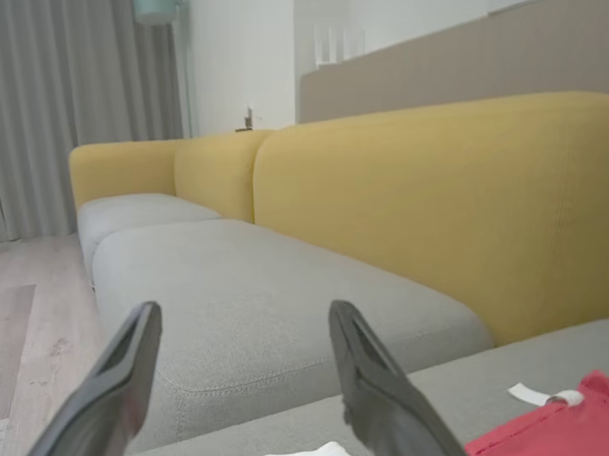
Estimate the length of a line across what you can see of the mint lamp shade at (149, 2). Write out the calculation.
Physical size: about 28.0 cm
Opposite edges: (133, 2), (176, 2)
Size in the image = 176 - 133 = 43 px
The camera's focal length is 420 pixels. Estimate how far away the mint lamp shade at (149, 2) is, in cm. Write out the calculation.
Distance = focal length * physical size / size in the image = 420 * 28.0 / 43 = 273.5 cm
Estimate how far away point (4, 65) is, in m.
2.913
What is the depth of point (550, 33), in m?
0.839
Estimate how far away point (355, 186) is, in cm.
103.0
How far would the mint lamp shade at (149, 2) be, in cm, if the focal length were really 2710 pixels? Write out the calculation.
Distance = focal length * physical size / size in the image = 2710 * 28.0 / 43 = 1764.7 cm
